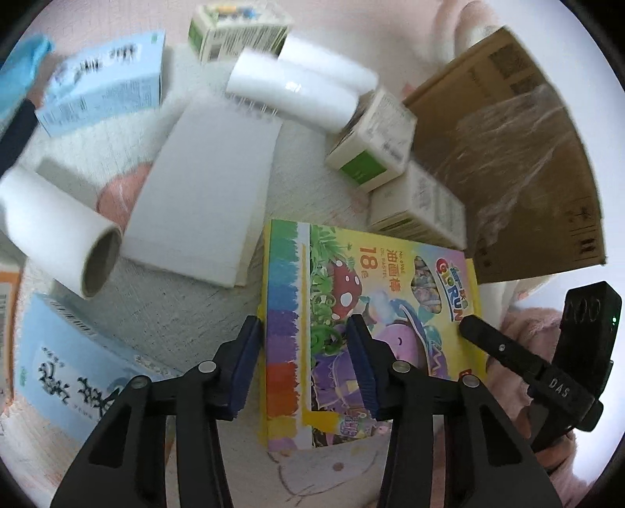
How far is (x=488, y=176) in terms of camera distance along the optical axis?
0.181 metres

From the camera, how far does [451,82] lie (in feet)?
0.518

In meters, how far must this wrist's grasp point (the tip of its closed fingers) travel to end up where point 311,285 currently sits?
0.021

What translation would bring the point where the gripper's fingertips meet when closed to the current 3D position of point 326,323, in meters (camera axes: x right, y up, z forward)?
(0.010, 0.000, -0.001)

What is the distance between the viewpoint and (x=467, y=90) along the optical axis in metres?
0.150

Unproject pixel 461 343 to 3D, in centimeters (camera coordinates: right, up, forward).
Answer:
(11.4, -6.2, 14.6)

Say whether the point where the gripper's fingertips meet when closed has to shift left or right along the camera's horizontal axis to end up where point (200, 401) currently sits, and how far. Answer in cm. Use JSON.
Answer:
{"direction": "left", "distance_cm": 3.4}

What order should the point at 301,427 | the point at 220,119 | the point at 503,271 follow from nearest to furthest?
the point at 301,427, the point at 220,119, the point at 503,271

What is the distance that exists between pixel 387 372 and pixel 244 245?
0.106m

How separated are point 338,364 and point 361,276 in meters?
0.055

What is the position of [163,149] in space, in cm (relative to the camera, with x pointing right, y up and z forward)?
(-9.6, 7.4, 12.4)

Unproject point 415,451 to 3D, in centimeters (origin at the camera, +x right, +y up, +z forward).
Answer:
(2.7, -4.9, 4.3)

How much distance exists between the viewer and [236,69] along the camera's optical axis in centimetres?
13.2

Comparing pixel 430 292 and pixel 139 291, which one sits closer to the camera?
pixel 139 291

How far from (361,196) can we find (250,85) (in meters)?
0.128

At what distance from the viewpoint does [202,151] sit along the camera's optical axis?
13.6 cm

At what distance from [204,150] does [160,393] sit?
14.3cm

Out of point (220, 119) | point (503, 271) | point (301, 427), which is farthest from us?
point (503, 271)

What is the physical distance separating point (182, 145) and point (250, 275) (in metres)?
0.099

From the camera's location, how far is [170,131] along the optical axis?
0.130 meters

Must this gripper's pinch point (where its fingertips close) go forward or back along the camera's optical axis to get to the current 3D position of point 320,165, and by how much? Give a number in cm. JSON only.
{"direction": "forward", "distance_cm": 4.6}

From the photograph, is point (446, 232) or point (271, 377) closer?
point (271, 377)

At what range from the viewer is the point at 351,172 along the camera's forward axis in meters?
0.181

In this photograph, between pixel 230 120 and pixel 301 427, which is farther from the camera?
pixel 230 120

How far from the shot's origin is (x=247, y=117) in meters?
0.153

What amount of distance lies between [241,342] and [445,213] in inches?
7.32

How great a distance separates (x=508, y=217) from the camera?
0.182 metres
